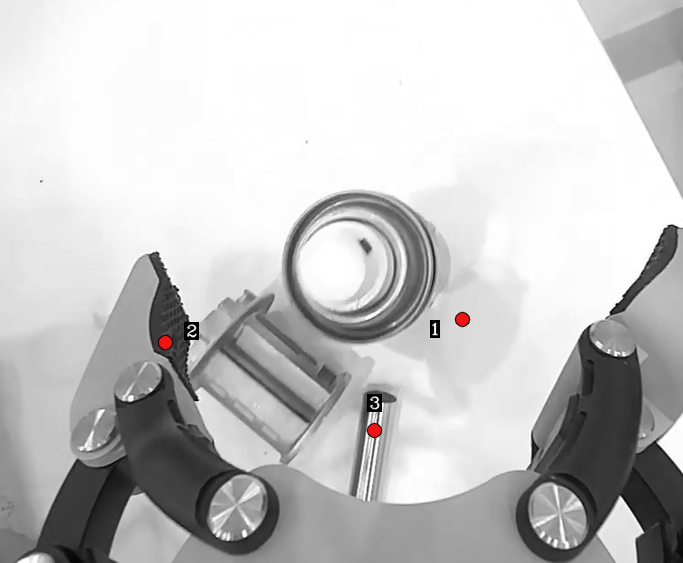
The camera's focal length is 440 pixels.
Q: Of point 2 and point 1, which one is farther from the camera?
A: Point 1
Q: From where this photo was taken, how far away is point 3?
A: 20.6 cm
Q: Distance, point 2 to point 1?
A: 13.6 cm
